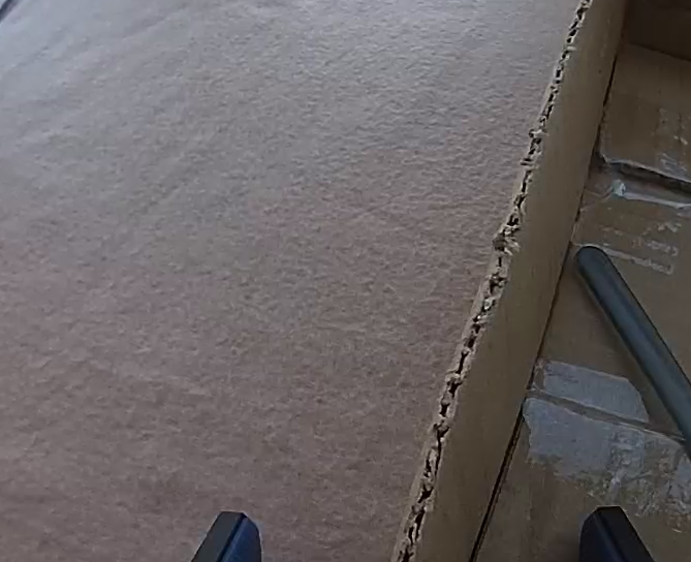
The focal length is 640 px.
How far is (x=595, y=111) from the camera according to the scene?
174 mm

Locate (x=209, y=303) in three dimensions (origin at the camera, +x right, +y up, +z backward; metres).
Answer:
(-0.037, -0.005, -0.169)

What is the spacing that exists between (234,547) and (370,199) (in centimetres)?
11.1

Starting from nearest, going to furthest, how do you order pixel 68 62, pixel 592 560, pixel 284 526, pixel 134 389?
pixel 592 560
pixel 284 526
pixel 134 389
pixel 68 62

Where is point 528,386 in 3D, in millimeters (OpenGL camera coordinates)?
(41, -24, -139)

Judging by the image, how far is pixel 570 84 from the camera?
0.12 meters

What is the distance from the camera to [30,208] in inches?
8.02

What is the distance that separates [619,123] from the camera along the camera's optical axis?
18.7cm

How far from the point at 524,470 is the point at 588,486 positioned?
1.5 cm

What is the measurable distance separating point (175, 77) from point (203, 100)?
25 mm

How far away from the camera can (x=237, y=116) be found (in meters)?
0.22

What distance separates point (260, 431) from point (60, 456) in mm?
54

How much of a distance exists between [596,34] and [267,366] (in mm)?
120

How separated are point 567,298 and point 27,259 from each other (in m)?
0.16

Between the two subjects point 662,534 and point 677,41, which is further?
point 677,41

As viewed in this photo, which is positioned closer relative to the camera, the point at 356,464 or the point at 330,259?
the point at 356,464

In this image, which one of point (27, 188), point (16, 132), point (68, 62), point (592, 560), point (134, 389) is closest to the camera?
point (592, 560)

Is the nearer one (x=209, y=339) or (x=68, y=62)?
(x=209, y=339)

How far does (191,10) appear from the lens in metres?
0.27

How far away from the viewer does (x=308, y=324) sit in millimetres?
161

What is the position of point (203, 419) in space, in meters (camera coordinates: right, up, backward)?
(-0.035, -0.033, -0.149)

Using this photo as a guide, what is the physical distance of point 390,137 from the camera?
0.20 metres

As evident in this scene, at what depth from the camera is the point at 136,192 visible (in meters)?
0.20
